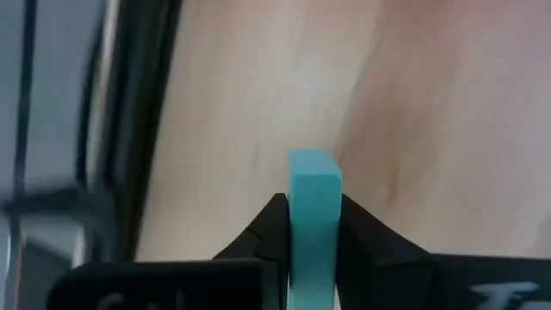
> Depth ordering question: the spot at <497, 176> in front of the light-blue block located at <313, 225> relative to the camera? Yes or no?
No.
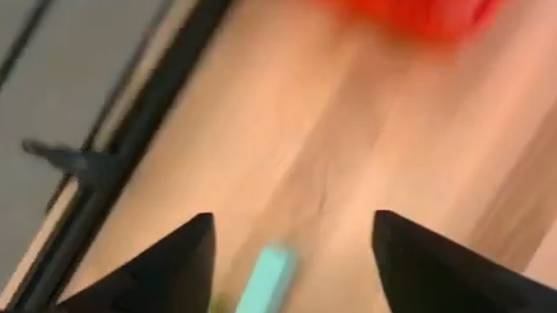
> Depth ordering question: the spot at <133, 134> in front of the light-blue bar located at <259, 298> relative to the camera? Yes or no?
No.
